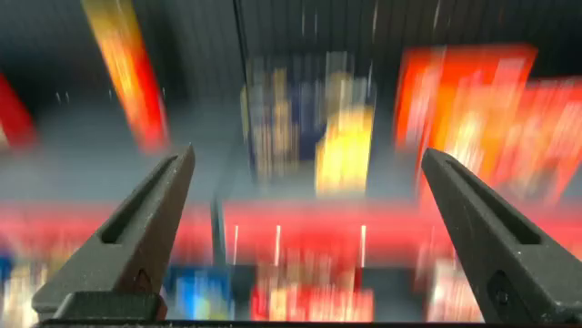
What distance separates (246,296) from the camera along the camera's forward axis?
2.176 ft

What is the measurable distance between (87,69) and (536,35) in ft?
2.68

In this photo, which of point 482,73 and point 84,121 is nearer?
point 482,73

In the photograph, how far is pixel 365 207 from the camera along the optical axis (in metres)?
0.35

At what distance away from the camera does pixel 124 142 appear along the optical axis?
517 mm

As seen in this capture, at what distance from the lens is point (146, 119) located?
0.53m

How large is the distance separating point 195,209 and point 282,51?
12.68 inches

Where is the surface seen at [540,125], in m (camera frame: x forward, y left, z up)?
(0.328, -0.276, 0.042)

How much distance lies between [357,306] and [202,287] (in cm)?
30.3

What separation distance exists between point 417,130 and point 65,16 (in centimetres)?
64.3

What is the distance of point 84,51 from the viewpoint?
1.892ft

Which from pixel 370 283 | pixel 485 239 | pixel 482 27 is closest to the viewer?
pixel 485 239

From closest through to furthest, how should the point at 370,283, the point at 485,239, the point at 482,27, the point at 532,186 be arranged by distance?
the point at 485,239 → the point at 532,186 → the point at 482,27 → the point at 370,283

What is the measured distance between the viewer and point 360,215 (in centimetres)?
35.3

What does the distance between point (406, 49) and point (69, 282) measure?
562 mm

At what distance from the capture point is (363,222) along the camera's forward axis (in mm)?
354

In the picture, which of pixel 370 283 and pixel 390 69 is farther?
pixel 370 283

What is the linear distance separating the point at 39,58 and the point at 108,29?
27.4 cm

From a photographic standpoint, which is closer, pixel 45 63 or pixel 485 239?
pixel 485 239

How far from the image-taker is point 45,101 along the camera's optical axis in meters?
0.65

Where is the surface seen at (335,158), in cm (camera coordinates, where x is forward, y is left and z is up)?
(39.6, -5.9, 0.7)

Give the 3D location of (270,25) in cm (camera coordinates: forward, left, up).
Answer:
(51.3, 3.4, 23.5)

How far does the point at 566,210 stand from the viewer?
33.1cm
